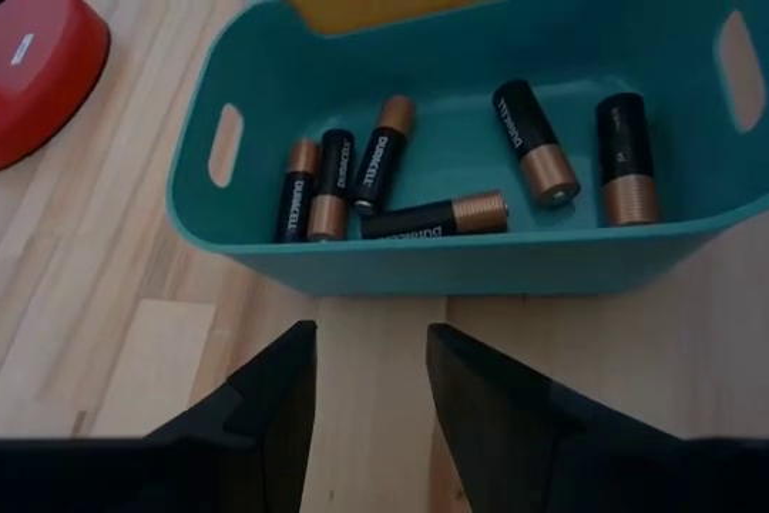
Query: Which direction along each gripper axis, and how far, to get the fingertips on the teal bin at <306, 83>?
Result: 19 mm left; 59 mm up; 109 mm forward.
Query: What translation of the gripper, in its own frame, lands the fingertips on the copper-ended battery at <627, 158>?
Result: 84 mm right; 36 mm up; 51 mm forward.
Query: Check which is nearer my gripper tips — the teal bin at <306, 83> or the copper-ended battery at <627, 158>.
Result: The copper-ended battery.
